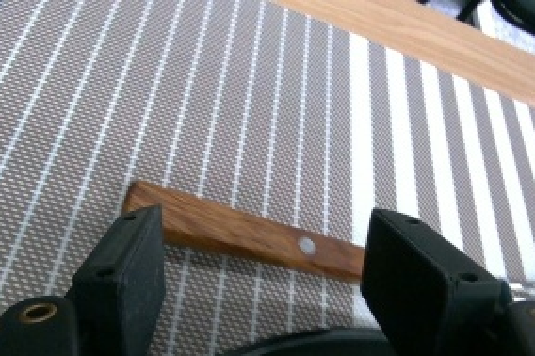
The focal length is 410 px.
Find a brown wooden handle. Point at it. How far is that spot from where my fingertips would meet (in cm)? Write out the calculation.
Where the fingertips would meet: pixel (262, 253), depth ≈ 11.4 cm
Brown wooden handle: pixel (206, 226), depth ≈ 13.1 cm
Forward = object depth − fingertip depth = 13.1 − 11.4 = 1.7 cm
Right of the fingertips ≈ -1.7 cm
Down from the fingertips ≈ -0.7 cm
Distance = √(forward² + right² + down²) = √(1.7² + (-1.7)² + (-0.7)²) = 2.5 cm
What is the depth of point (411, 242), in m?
0.08
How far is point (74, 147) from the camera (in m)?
0.14
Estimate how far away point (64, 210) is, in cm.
13.1
